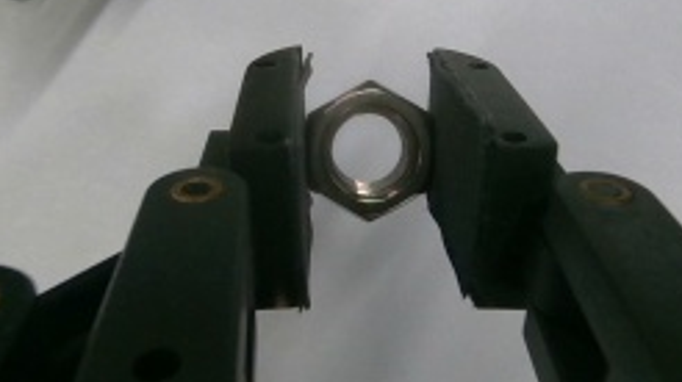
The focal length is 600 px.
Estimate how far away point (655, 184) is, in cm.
15.3
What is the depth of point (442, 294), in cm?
14.9
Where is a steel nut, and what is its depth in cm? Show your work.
Position in the image: (370, 197)
Opposite edges: (337, 97), (399, 202)
Size in pixels = √((399 − 337)² + (202 − 97)²) = 122 px
True size ≈ 2.2 cm
Distance from the camera = focal length × true size ÷ size in pixels = 600 × 2.2 ÷ 122 = 10.8 cm
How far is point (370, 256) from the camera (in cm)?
14.7
